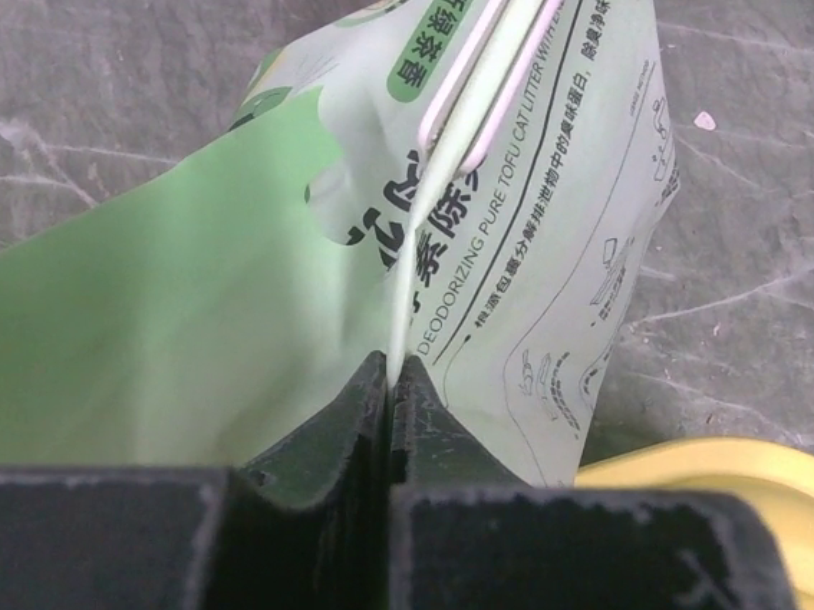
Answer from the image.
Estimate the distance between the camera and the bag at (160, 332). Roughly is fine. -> approximately 0.13 m
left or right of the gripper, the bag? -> left
